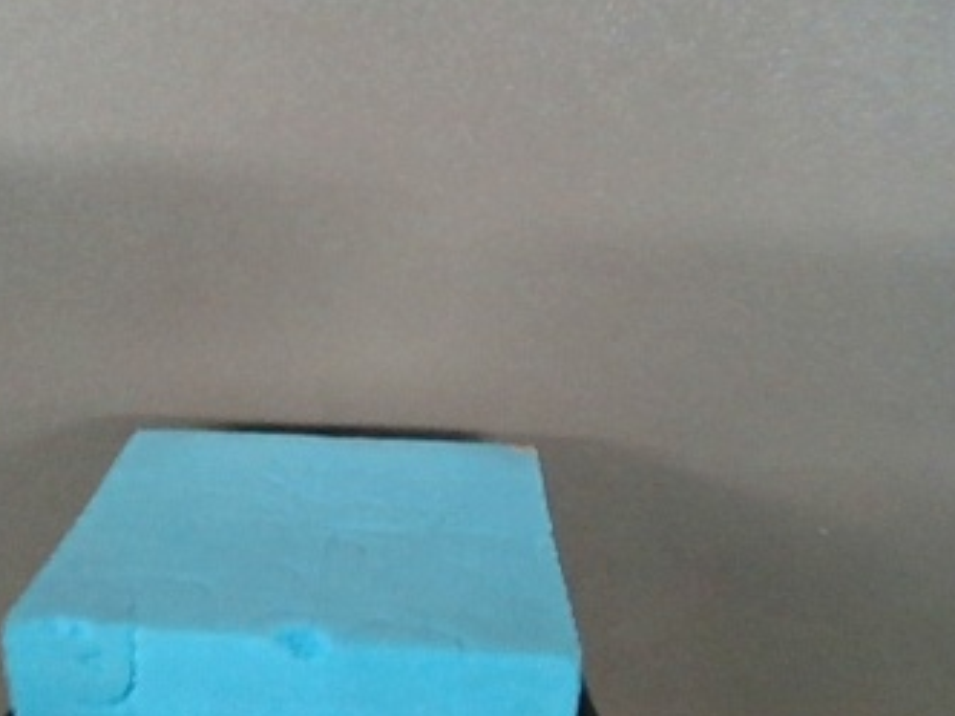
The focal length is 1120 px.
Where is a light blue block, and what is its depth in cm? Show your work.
Position in the image: (297, 654)
Edge pixels: (15, 708), (573, 708)
Apparent size = 573 − 15 = 558 px
Real size ≈ 5.7 cm
Depth = focal length × real size ÷ apparent size = 1120 × 5.7 ÷ 558 = 11.4 cm
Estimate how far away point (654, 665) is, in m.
0.196
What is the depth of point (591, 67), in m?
0.175
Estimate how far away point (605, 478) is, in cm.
18.9
